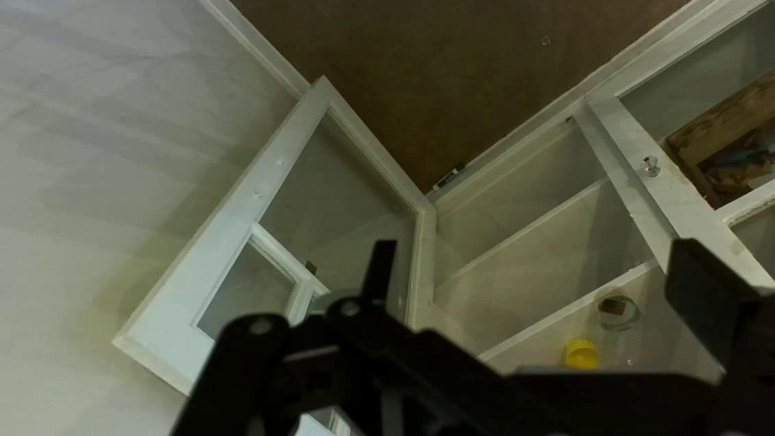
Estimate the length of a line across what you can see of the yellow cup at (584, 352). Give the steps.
Physical span ≈ 5.8 cm
Endpoints: (564, 351), (599, 354)
Apparent span = sqrt((599 - 564)^2 + (354 - 351)^2) = 35 px
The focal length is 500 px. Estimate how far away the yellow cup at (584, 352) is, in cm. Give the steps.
Depth = focal length * physical span / apparent span = 500 * 5.8 / 35 = 82.9 cm
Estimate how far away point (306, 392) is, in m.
0.11
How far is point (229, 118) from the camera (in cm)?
94.0
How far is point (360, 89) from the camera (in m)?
1.34
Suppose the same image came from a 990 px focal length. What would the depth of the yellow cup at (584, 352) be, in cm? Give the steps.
Depth = focal length * physical span / apparent span = 990 * 5.8 / 35 = 164.1 cm
